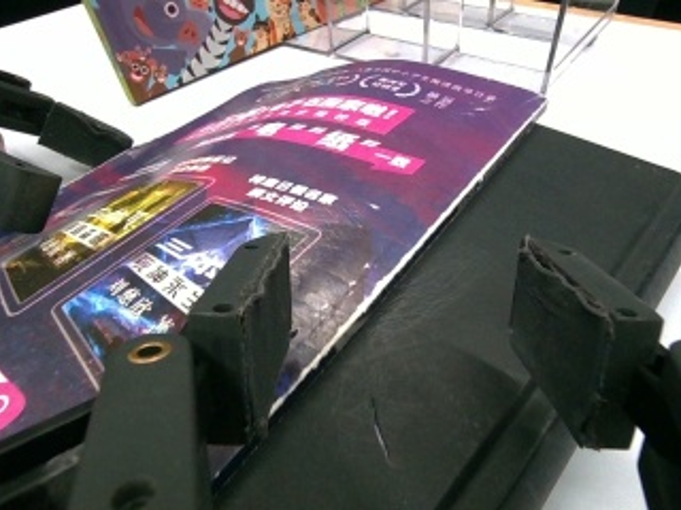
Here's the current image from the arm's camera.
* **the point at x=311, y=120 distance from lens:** 19.5 centimeters.
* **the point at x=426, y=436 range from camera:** 10.3 centimeters.
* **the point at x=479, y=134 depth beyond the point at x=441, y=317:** 4.9 centimeters.
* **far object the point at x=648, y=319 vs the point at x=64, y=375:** The point at x=64, y=375.
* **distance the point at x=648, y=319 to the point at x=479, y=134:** 12.3 centimeters.
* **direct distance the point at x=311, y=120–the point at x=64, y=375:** 13.3 centimeters.
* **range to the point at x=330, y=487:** 9.8 centimeters.
